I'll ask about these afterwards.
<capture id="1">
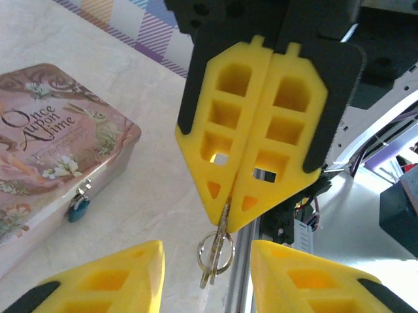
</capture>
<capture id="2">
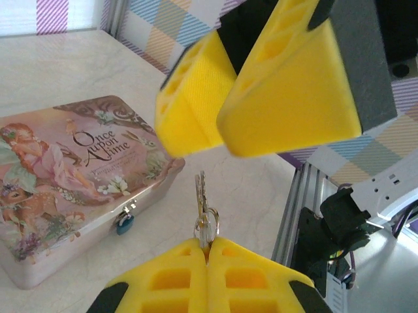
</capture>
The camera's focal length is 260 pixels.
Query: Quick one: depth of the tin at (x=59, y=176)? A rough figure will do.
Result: 11 inches
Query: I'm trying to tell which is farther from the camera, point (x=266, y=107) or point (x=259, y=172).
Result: point (x=259, y=172)
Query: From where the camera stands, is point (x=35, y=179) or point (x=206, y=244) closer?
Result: point (x=206, y=244)
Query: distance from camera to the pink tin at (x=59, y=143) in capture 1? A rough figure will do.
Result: 12 inches
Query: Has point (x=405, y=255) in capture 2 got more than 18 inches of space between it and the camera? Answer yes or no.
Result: yes
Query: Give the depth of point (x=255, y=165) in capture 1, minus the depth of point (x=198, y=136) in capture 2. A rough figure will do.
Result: -1 inch
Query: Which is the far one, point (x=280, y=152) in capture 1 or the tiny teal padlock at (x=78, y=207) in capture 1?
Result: the tiny teal padlock at (x=78, y=207) in capture 1
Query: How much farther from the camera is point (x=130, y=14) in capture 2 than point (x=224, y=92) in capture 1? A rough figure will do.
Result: 28 inches
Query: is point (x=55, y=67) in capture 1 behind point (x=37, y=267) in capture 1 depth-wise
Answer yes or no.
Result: yes
